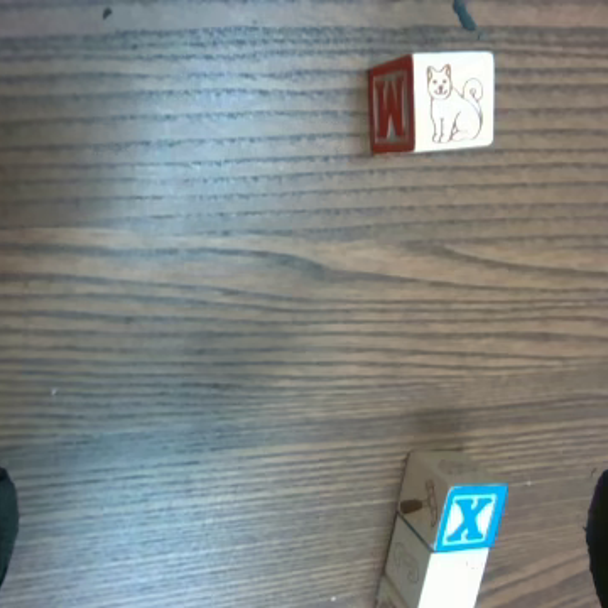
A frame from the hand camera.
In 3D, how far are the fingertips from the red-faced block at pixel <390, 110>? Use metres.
around 0.137 m
